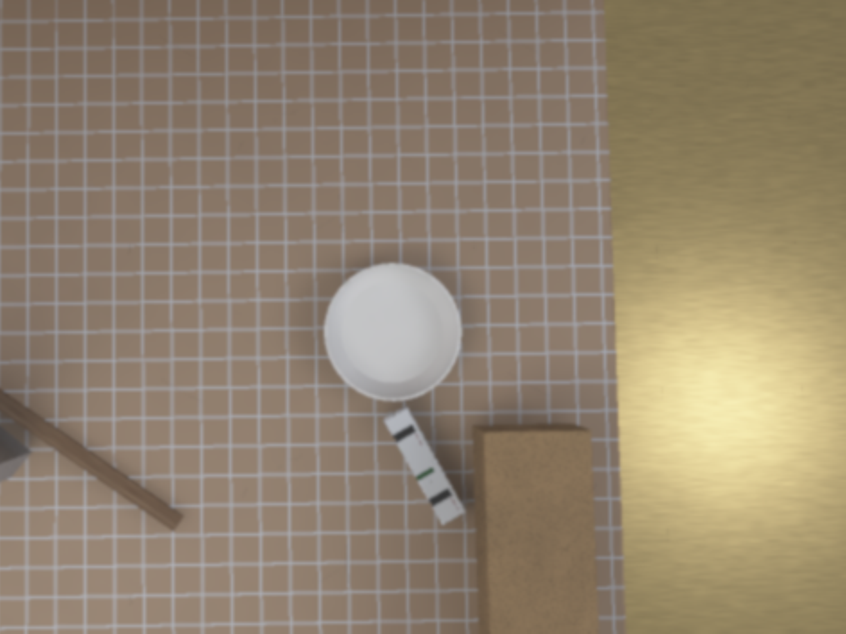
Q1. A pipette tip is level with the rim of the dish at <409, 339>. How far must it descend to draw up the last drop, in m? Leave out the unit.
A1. 0.020

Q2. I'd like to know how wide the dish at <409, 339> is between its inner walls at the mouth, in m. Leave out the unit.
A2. 0.102

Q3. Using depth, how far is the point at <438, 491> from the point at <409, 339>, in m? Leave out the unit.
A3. 0.119

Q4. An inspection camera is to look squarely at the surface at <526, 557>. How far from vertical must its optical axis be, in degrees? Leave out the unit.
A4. 0

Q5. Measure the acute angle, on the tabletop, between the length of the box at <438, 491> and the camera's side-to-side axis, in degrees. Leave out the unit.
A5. 60

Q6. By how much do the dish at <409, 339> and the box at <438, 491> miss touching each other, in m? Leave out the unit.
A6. 0.006

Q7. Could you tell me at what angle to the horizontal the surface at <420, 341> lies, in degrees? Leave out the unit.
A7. 0

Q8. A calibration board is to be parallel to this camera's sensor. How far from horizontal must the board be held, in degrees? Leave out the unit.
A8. 4

